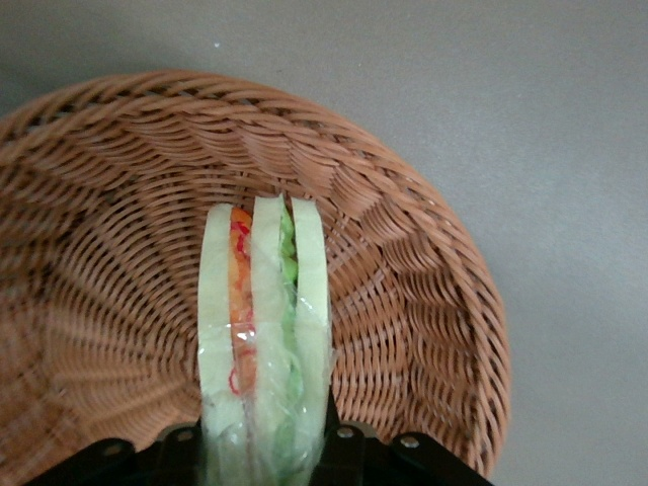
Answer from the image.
the spot at pixel x=418, y=324 distance from lens: 8 inches.
the spot at pixel x=86, y=440 to the spot at pixel x=295, y=462 dist: 8 inches.
camera-to-spot at pixel x=213, y=151 distance: 7 inches.
direct distance the spot at pixel x=83, y=183–the spot at pixel x=106, y=416: 6 inches.
farther from lens, the spot at pixel x=295, y=462 or the spot at pixel x=83, y=183: The spot at pixel x=83, y=183.
the spot at pixel x=86, y=440 camera distance: 9 inches.
which farther the spot at pixel x=20, y=71 or the spot at pixel x=106, y=416: The spot at pixel x=106, y=416.
